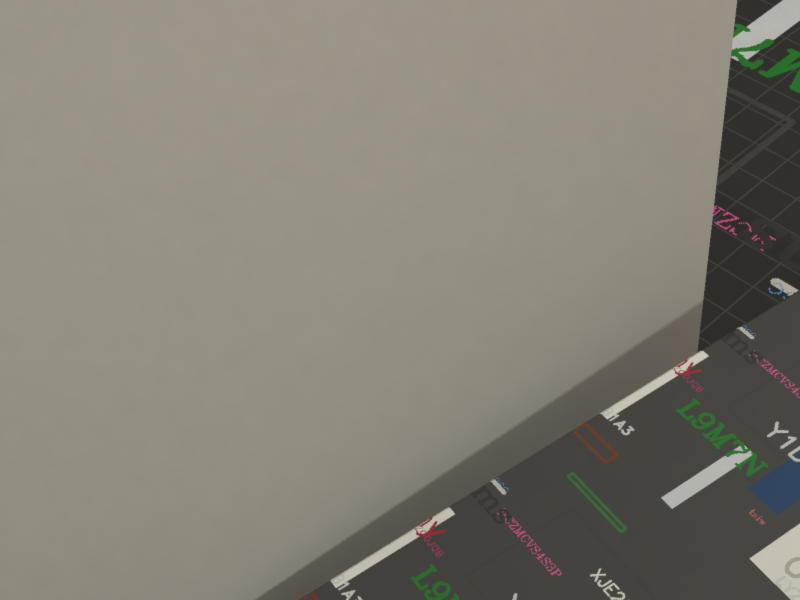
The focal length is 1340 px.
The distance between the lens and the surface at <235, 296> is 24 centimeters.
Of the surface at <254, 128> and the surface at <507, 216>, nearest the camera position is the surface at <254, 128>.
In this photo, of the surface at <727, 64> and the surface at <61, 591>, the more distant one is the surface at <727, 64>.
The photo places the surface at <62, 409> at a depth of 23 centimeters.
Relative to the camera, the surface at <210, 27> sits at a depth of 20 centimeters.
